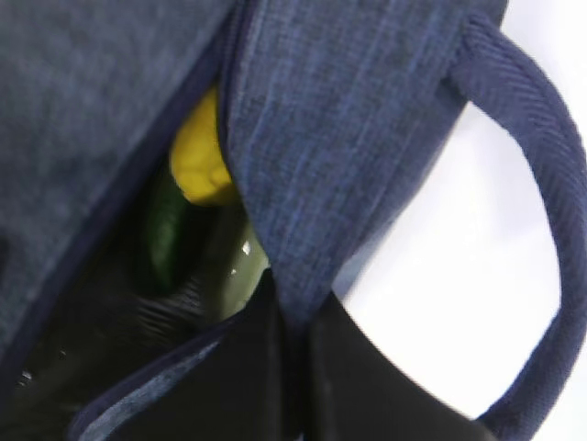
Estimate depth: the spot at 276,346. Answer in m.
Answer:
0.081
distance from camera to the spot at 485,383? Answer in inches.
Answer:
11.2
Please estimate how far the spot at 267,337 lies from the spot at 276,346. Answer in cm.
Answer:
0.3
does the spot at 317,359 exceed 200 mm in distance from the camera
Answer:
No.
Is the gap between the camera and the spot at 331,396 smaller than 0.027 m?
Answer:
No.
